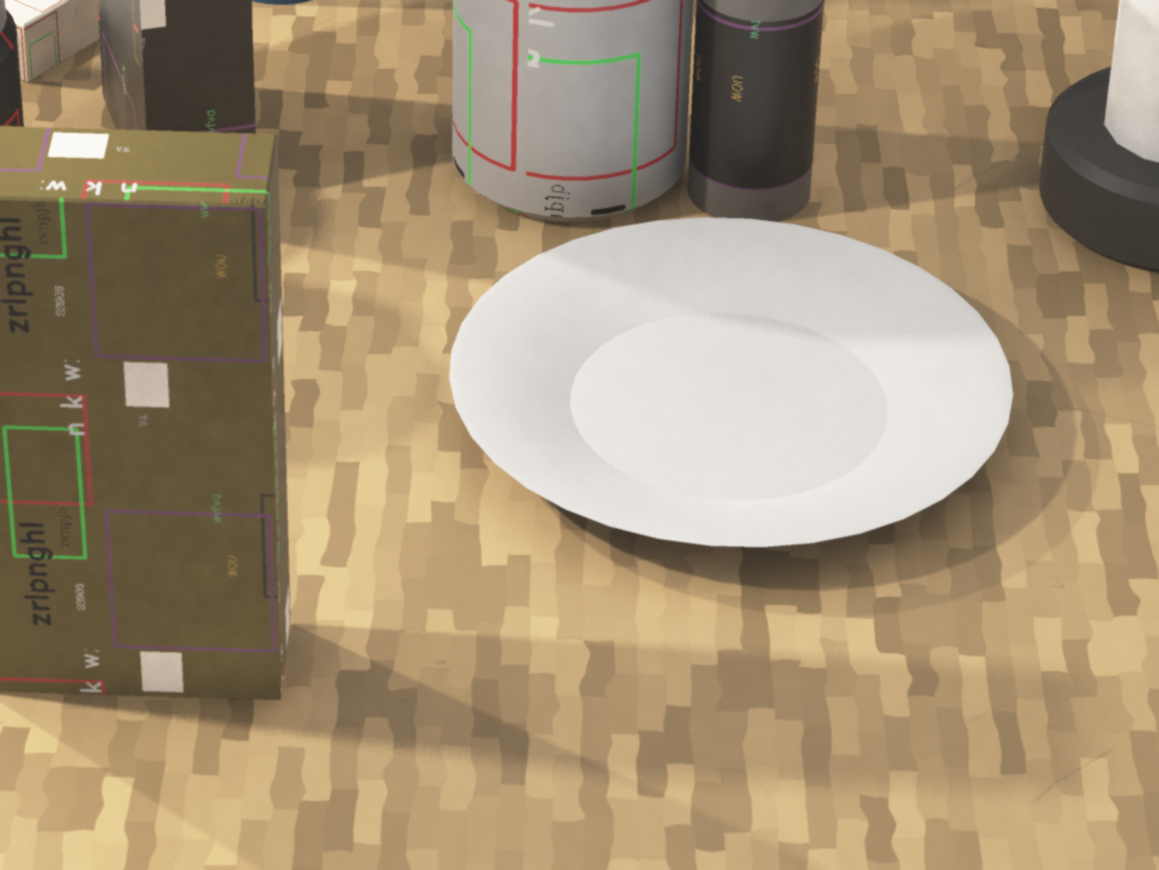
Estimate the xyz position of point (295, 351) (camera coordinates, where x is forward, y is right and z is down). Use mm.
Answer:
(1330, -99, -29)

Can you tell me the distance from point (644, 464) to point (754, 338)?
0.275 feet

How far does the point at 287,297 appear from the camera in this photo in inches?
53.39

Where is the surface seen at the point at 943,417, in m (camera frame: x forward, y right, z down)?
(1.288, 0.122, -0.006)

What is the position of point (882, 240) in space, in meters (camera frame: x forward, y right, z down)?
(1.395, 0.110, -0.071)

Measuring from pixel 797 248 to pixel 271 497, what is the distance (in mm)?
297

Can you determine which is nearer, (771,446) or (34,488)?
(34,488)

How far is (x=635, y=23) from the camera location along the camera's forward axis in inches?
53.11

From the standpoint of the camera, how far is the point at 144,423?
1.118 m

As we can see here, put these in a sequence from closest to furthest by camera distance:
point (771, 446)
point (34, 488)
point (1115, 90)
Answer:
point (34, 488) → point (771, 446) → point (1115, 90)

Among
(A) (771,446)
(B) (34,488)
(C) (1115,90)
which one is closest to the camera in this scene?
(B) (34,488)

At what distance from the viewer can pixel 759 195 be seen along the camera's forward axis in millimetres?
1393

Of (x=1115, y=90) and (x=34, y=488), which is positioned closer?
(x=34, y=488)

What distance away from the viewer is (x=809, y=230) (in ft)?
4.487

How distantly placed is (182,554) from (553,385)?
201 millimetres

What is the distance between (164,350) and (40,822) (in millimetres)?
148

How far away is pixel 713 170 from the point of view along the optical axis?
1.393 metres

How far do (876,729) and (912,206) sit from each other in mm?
296

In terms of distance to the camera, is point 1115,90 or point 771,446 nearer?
point 771,446

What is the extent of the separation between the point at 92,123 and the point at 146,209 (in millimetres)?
382

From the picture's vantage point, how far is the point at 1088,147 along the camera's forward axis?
1.383 m

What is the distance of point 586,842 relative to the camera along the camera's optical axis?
44.59 inches

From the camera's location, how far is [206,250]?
3.547 ft
